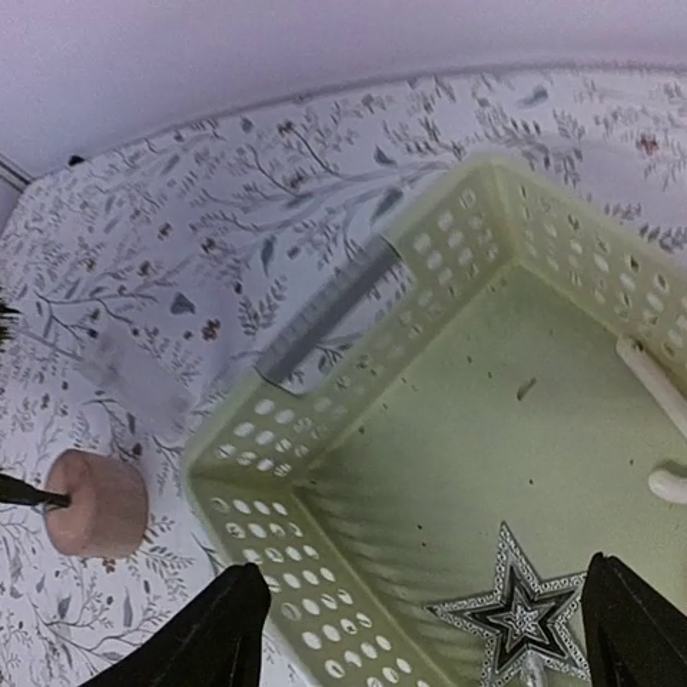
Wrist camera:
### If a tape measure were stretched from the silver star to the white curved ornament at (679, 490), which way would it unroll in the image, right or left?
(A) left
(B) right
(B)

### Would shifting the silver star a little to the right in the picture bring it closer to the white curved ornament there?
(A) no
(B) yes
(B)

